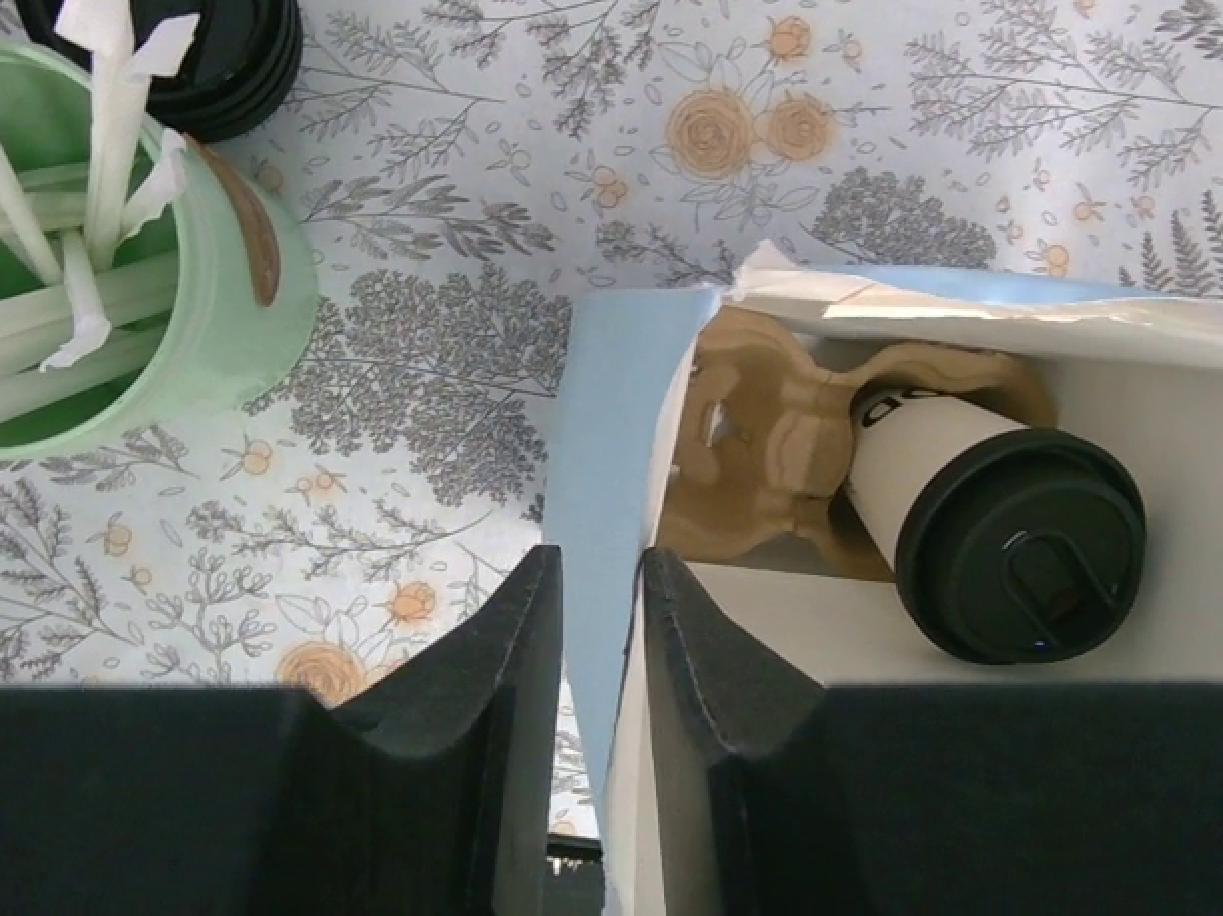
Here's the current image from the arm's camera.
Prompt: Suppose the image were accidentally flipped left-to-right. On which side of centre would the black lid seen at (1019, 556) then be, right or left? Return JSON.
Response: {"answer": "left"}

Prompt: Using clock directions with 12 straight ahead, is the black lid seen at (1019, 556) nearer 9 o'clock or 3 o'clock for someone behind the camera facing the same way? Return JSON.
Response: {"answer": "3 o'clock"}

